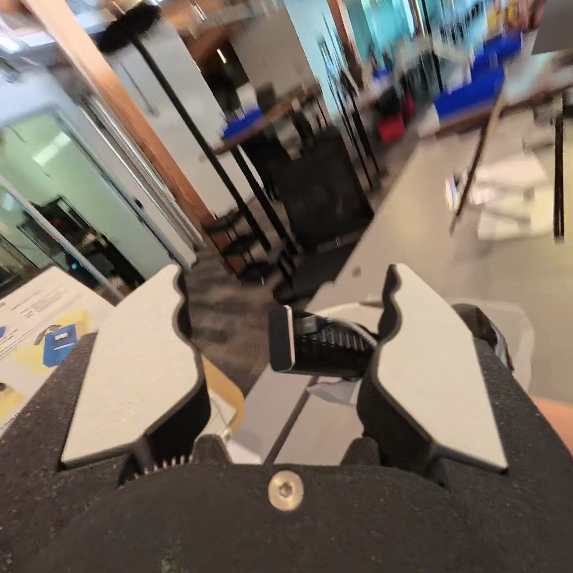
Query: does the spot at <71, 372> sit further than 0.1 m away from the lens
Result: No
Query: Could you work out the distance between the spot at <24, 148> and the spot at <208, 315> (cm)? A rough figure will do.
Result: Approximately 376 cm
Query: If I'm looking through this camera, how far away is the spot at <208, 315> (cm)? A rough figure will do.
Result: Approximately 295 cm
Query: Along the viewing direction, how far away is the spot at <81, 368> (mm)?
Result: Approximately 76 mm
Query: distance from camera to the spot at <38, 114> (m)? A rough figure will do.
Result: Approximately 3.22 m
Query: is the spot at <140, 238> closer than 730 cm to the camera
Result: Yes
